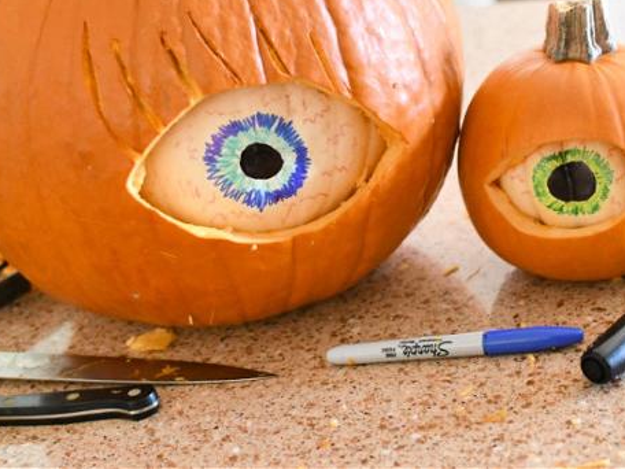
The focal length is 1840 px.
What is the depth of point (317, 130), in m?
0.962
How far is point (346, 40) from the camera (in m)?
0.954
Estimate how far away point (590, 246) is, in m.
1.001
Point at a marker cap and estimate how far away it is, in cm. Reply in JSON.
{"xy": [622, 344], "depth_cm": 94.3}
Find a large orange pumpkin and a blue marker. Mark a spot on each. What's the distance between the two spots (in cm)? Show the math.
Large orange pumpkin: at (203, 81), depth ≈ 93.5 cm
Blue marker: at (458, 346), depth ≈ 98.7 cm
Difference in the image plane ≈ 19.4 cm
Depth difference = 98.7 - 93.5 = 5.2 cm
Total distance = √(difference in the image plane² + depth difference²) = √(19.4² + 5.2²) = 20.1 cm
